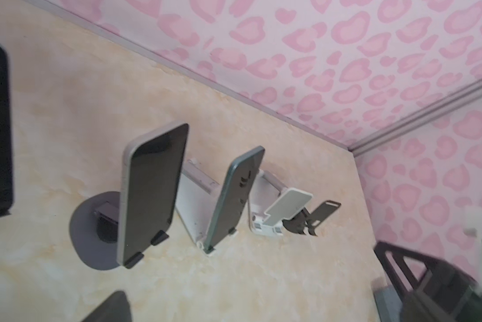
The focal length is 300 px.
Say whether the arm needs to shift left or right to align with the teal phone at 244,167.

Left

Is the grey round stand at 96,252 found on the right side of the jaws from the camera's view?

No

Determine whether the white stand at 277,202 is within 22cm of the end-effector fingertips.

No

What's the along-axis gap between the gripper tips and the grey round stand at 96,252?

183mm

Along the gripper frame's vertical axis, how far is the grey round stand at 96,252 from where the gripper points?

Down: 172mm

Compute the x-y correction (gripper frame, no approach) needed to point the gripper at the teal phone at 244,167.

Left: 26mm, then down: 109mm

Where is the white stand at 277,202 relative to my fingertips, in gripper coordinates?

Right: 18mm, then down: 216mm, then forward: 322mm

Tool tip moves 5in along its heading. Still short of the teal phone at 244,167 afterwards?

Yes

